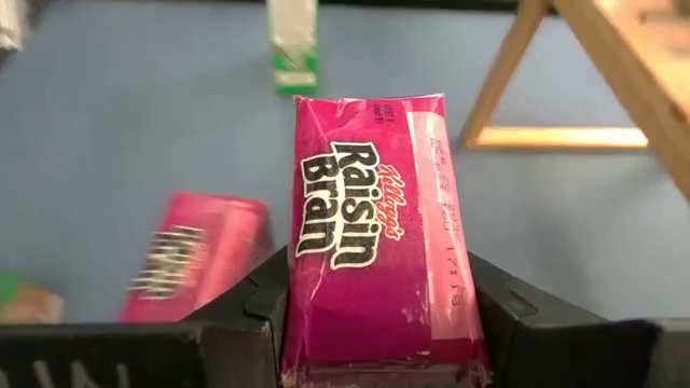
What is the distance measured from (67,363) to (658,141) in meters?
0.189

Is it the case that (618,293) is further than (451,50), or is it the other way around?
(451,50)

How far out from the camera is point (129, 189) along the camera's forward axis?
293mm

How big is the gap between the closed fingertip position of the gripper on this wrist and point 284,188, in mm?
203

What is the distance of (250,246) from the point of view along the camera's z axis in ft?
0.469

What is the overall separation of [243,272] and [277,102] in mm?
255

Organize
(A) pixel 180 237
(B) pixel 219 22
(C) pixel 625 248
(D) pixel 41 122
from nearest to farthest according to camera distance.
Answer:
(A) pixel 180 237
(C) pixel 625 248
(D) pixel 41 122
(B) pixel 219 22

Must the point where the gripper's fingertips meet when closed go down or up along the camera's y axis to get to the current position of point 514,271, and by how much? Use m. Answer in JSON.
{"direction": "down", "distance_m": 0.038}

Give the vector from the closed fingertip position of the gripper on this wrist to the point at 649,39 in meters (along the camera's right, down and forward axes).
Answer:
(0.125, -0.088, 0.045)

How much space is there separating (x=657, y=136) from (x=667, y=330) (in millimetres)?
143

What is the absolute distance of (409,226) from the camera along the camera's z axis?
0.075 meters

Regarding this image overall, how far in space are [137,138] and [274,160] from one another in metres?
0.130

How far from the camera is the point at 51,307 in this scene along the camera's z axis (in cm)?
22.3

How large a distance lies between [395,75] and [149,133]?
258mm

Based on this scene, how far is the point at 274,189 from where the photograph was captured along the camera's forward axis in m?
0.301

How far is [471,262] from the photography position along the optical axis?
83 millimetres

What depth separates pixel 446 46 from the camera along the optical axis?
1.395 feet

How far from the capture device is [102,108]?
343 millimetres

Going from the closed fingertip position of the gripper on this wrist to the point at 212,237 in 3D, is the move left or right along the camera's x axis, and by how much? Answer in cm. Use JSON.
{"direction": "left", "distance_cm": 6.1}

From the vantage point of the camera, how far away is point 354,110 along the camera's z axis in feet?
0.295

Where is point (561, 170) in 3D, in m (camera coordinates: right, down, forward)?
(0.205, -0.024, 0.327)

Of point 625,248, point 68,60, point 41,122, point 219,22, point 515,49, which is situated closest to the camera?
point 515,49

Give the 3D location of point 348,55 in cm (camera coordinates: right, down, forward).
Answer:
(0.9, -16.3, 40.6)

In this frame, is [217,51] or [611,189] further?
[217,51]

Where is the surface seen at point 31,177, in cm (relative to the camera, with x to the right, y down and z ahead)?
(-26.1, -1.7, 29.5)

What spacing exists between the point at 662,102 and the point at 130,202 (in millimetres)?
335

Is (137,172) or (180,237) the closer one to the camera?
(180,237)
